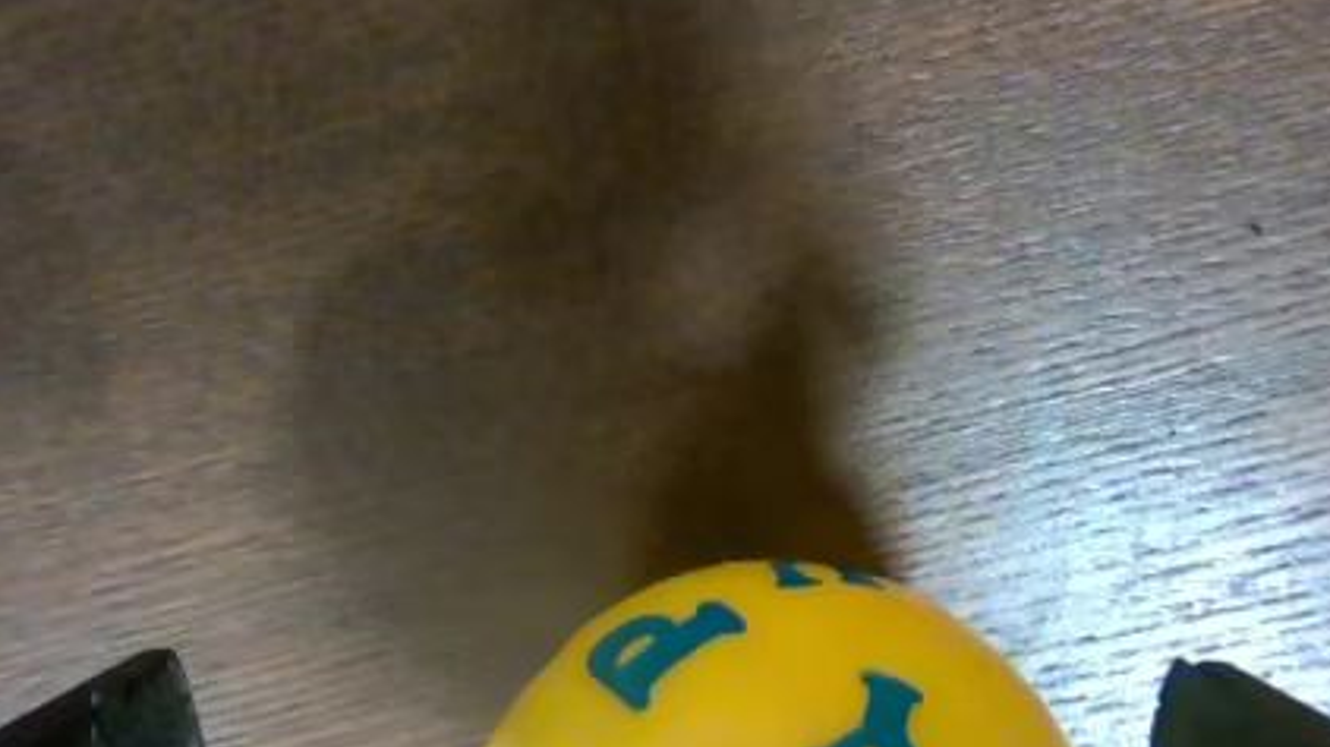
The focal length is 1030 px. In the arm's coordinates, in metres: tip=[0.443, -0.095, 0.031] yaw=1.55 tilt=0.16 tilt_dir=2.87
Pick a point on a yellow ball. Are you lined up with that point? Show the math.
Yellow ball: at (776, 745)
Where the gripper would land: (685, 709)
Offset right in the picture ~ 0.008 m
Offset up in the picture ~ 0.003 m
Picture right, in the arm's axes = (cos(yaw), sin(yaw)) = (cos(1.55), sin(1.55)) = (0.021, 1.000)
Picture up, in the arm's axes = (-sin(yaw), cos(yaw)) = (-1.000, 0.021)
Move = offset right * picture right + offset up * picture up = 0.008 * (0.021, 1.000) + 0.003 * (-1.000, 0.021) = (-0.003, 0.008) m
Goal = tip + move = (0.443, -0.095) + (-0.003, 0.008) = (0.440, -0.087) m
Length of the move = sqrt((-0.003)**2 + 0.008**2) = 0.009 m
Lined up (within 0.02 m)? 0.009 < 0.02, so yes
